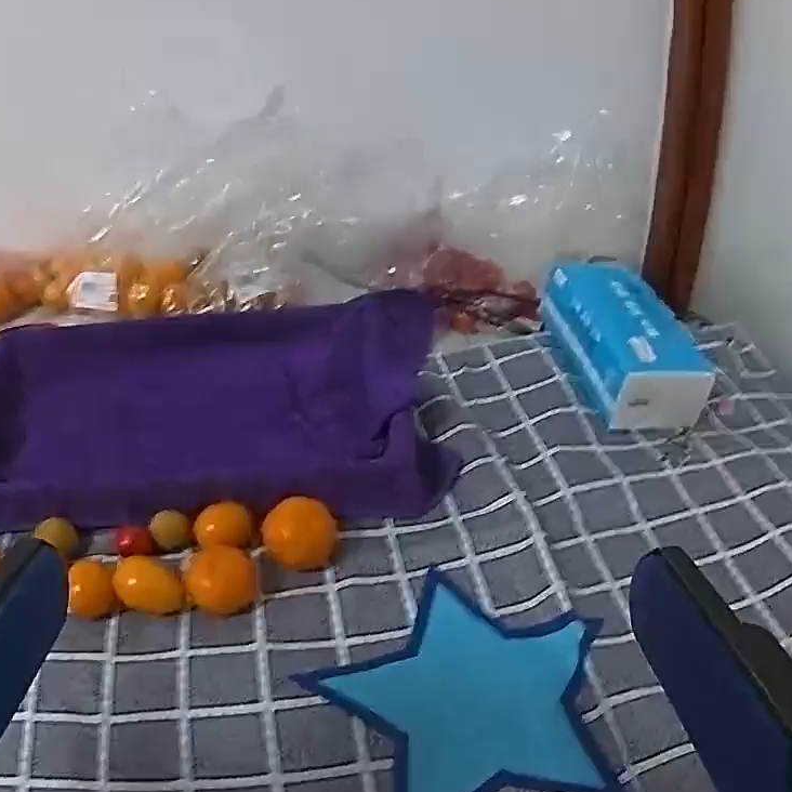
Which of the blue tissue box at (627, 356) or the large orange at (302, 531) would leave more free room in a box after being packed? the large orange
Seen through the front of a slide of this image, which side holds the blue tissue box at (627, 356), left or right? right
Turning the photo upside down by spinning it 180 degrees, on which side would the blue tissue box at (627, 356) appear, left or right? left
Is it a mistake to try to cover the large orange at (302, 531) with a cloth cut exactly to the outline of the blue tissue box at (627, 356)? no
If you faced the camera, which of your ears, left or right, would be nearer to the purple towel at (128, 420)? right
